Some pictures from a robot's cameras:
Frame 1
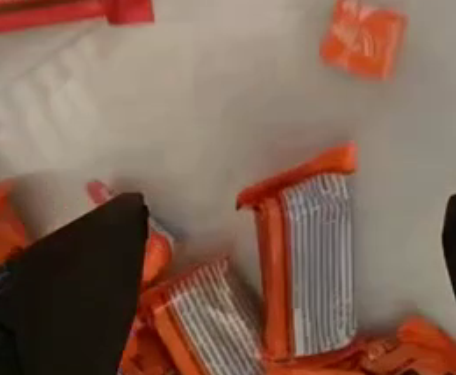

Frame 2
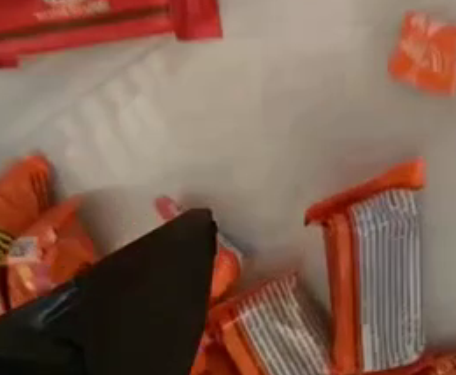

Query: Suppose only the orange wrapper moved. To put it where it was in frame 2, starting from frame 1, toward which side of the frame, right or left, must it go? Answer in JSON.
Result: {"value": "right"}
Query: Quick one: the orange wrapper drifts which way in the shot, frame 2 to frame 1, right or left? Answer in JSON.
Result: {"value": "left"}
